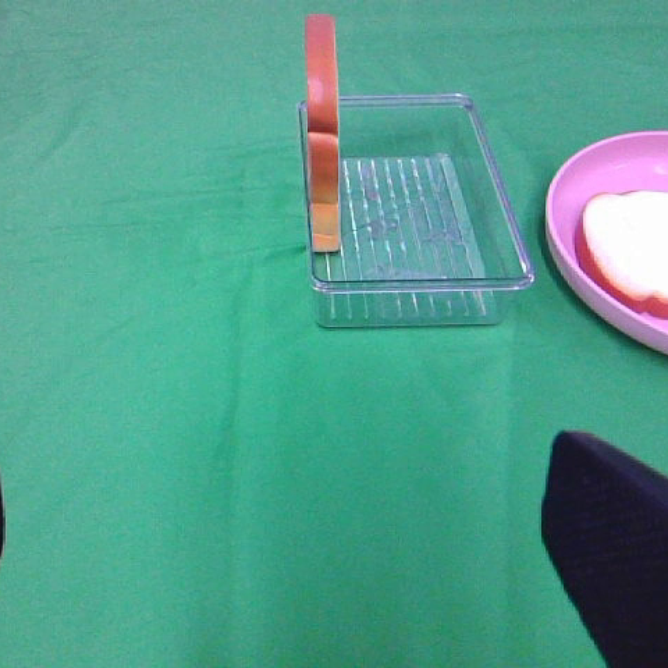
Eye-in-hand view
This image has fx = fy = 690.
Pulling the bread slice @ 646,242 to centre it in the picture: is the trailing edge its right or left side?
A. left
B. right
B. right
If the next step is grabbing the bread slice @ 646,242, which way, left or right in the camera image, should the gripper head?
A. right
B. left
A. right
